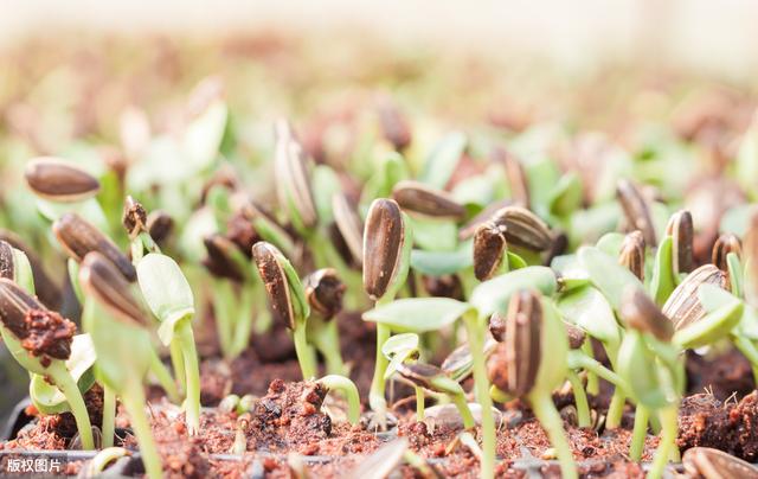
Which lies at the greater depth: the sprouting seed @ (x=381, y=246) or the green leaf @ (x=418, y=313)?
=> the sprouting seed
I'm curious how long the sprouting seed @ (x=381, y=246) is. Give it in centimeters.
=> 1.2 centimeters
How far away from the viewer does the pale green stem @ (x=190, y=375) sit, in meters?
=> 0.158 meters
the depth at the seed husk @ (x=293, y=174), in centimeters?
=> 19.2 centimeters
